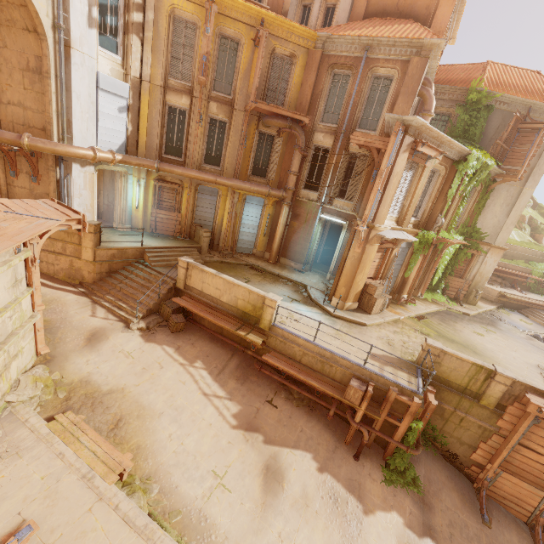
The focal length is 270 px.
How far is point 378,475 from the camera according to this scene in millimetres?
9688

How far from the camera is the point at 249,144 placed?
1633 centimetres

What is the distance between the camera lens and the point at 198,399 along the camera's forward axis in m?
10.1

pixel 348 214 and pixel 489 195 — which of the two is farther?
pixel 489 195

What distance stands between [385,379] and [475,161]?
12773 mm

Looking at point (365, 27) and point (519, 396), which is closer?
point (519, 396)

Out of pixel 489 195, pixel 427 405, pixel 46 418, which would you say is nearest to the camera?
pixel 46 418

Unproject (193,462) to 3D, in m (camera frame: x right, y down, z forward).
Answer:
(-2.41, 5.85, 8.34)

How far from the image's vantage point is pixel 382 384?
994 cm

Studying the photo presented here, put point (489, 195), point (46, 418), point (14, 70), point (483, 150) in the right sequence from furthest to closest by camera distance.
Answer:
1. point (489, 195)
2. point (483, 150)
3. point (14, 70)
4. point (46, 418)

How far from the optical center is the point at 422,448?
9734 millimetres

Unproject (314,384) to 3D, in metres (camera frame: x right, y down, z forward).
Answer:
(1.61, 4.23, 10.23)

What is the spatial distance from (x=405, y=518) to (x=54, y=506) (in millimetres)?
10001

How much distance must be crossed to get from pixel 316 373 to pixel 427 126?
11.2 metres

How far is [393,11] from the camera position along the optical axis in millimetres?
15602

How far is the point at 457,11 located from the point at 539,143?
904 centimetres

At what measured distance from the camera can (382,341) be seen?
40.4 ft

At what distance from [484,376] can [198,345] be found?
11365 millimetres

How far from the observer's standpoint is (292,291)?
15172 millimetres

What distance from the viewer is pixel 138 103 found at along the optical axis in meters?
14.2

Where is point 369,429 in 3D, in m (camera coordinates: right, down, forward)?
(3.58, 5.80, 10.01)

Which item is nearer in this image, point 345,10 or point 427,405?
point 427,405

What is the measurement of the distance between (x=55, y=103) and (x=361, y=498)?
18.9m
